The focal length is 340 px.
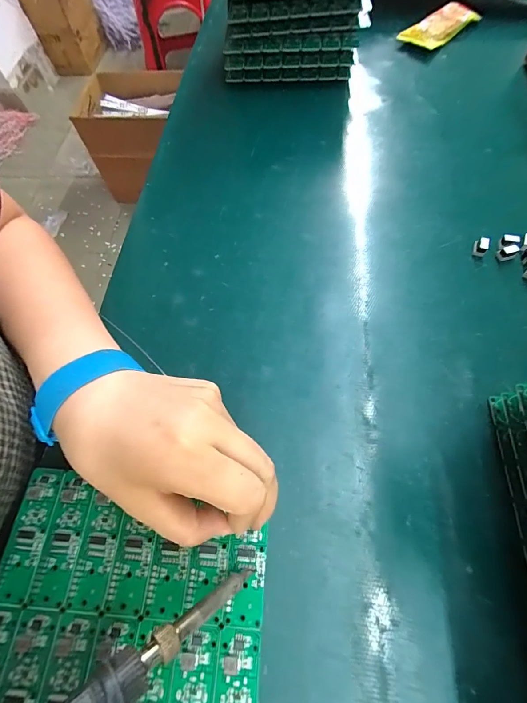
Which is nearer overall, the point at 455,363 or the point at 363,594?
the point at 363,594

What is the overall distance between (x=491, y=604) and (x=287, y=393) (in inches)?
6.32

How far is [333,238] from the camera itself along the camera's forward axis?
0.984 ft

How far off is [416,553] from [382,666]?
5.6 cm

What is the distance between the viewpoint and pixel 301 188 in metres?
0.330

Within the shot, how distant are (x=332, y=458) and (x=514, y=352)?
15.6 centimetres

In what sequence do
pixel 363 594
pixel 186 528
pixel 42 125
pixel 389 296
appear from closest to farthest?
pixel 186 528 < pixel 363 594 < pixel 389 296 < pixel 42 125

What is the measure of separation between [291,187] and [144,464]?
0.291m

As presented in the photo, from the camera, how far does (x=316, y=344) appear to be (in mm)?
259

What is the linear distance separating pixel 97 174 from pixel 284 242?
135.3 cm

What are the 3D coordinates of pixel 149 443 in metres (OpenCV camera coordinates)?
(-0.049, 0.039, 0.150)

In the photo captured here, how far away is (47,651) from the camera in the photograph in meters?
0.185

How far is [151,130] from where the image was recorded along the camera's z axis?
99.6 cm

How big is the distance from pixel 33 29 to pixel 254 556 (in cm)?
213.7

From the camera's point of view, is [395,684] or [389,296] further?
[389,296]

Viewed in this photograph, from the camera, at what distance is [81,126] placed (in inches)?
40.92

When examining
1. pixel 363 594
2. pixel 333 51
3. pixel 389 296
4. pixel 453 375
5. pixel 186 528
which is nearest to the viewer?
pixel 186 528

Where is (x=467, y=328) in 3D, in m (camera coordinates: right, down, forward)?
(0.156, -0.019, 0.257)

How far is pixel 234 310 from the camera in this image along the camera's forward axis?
0.275m

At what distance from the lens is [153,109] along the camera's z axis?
105.6 cm

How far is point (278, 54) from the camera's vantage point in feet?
1.189

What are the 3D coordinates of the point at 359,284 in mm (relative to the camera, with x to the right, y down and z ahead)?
(80, -57, 277)

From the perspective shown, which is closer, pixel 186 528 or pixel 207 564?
pixel 186 528
